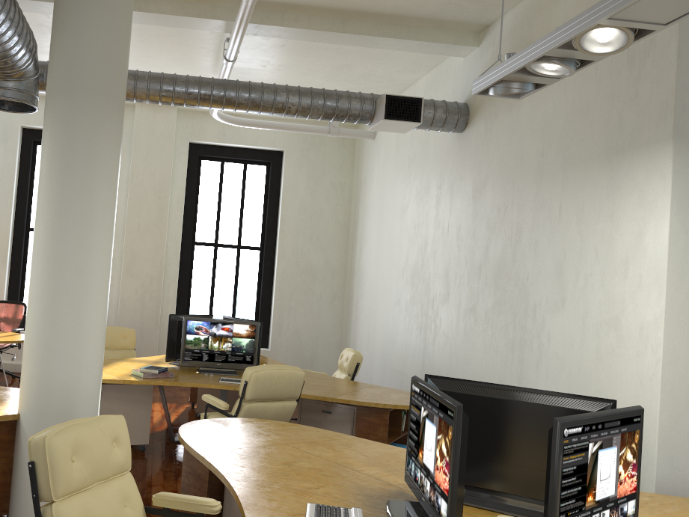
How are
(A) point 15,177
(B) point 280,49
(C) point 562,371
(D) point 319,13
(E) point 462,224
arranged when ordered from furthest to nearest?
1. (A) point 15,177
2. (B) point 280,49
3. (E) point 462,224
4. (D) point 319,13
5. (C) point 562,371

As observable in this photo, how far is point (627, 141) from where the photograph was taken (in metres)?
5.02

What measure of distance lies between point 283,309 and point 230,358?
4176 millimetres

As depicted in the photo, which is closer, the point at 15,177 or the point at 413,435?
the point at 413,435

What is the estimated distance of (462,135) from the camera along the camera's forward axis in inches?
294

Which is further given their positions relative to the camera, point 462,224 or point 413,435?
point 462,224

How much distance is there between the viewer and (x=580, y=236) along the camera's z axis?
540cm

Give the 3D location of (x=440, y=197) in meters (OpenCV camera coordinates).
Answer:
(1.04, -0.68, 7.87)

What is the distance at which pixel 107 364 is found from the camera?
6.43 metres

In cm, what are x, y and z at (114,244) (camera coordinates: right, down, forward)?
(-365, -23, 1018)

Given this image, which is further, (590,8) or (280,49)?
(280,49)

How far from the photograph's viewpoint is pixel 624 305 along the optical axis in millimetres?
4902

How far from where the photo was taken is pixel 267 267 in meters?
11.1

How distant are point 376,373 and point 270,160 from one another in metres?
4.01

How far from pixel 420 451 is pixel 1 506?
270 cm

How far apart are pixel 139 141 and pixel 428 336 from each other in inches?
214

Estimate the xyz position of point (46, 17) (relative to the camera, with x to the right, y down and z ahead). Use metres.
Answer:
(-3.23, -2.66, 6.80)

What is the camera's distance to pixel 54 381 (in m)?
3.79

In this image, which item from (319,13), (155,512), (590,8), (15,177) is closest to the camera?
(155,512)

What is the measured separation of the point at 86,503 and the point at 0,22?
141 inches

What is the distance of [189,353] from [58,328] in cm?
285

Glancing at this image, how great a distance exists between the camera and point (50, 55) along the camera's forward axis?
3984 mm

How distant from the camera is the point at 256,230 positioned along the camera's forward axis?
62.4ft
